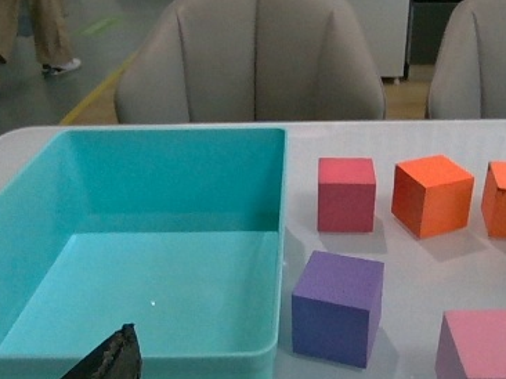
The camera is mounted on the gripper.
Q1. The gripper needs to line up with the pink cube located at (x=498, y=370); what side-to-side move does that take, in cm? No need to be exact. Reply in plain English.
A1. Taken left-right from the claw, the pink cube located at (x=498, y=370) is located 11cm to the right.

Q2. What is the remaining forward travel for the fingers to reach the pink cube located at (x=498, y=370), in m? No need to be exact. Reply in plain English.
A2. Along the tool axis, the pink cube located at (x=498, y=370) sits beyond the tool tip by 0.16m.

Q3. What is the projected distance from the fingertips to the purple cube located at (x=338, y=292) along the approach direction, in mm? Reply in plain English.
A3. In the pointing direction, the distance still to close between the jaws and the purple cube located at (x=338, y=292) is 240mm.

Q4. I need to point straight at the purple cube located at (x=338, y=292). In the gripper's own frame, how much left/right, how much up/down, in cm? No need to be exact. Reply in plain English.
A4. In the gripper frame, pointing the fingers straight at the purple cube located at (x=338, y=292) calls for a shift of 2cm to the right and 19cm down.

